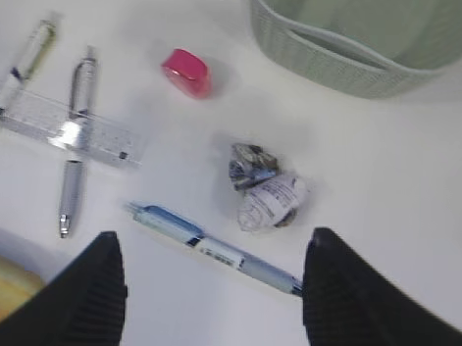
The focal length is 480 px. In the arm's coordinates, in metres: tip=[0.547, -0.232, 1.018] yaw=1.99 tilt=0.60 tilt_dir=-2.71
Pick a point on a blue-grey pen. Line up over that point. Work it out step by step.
Blue-grey pen: pixel (213, 249)
Going straight down, the gripper lands at: (207, 231)
Gap right in the picture ~ 0.003 m
Gap up in the picture ~ -0.012 m
Picture right, in the arm's axes = (cos(yaw), sin(yaw)) = (cos(1.99), sin(1.99)) = (-0.407, 0.913)
Picture up, in the arm's axes = (-sin(yaw), cos(yaw)) = (-0.913, -0.407)
Move = gap right * picture right + gap up * picture up = 0.003 * (-0.407, 0.913) + (-0.012) * (-0.913, -0.407) = (0.010, 0.008) m
Target = tip + move = (0.547, -0.232) + (0.010, 0.008) = (0.557, -0.224) m
Distance to move = sqrt(0.010**2 + 0.008**2) = 0.013 m
Lined up before moving (within 0.02 m)? 0.013 < 0.02, so yes
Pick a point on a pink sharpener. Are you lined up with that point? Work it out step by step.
Pink sharpener: pixel (185, 73)
Going straight down, the gripper lands at: (207, 231)
Gap right in the picture ~ -0.015 m
Gap up in the picture ~ 0.113 m
Picture right, in the arm's axes = (cos(yaw), sin(yaw)) = (cos(1.99), sin(1.99)) = (-0.407, 0.913)
Picture up, in the arm's axes = (-sin(yaw), cos(yaw)) = (-0.913, -0.407)
Move = gap right * picture right + gap up * picture up = -0.015 * (-0.407, 0.913) + 0.113 * (-0.913, -0.407) = (-0.097, -0.060) m
Target = tip + move = (0.547, -0.232) + (-0.097, -0.060) = (0.450, -0.292) m
Distance to move = sqrt((-0.097)**2 + (-0.060)**2) = 0.114 m
Lined up (within 0.02 m)? 0.114 >= 0.02, so no
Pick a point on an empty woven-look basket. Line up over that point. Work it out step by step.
Empty woven-look basket: pixel (340, 53)
Going straight down, the gripper lands at: (207, 231)
Gap right in the picture ~ 0.085 m
Gap up in the picture ~ 0.111 m
Picture right, in the arm's axes = (cos(yaw), sin(yaw)) = (cos(1.99), sin(1.99)) = (-0.407, 0.913)
Picture up, in the arm's axes = (-sin(yaw), cos(yaw)) = (-0.913, -0.407)
Move = gap right * picture right + gap up * picture up = 0.085 * (-0.407, 0.913) + 0.111 * (-0.913, -0.407) = (-0.136, 0.032) m
Target = tip + move = (0.547, -0.232) + (-0.136, 0.032) = (0.411, -0.200) m
Distance to move = sqrt((-0.136)**2 + 0.032**2) = 0.140 m
Lined up before moving (within 0.02 m)? 0.140 >= 0.02, so no
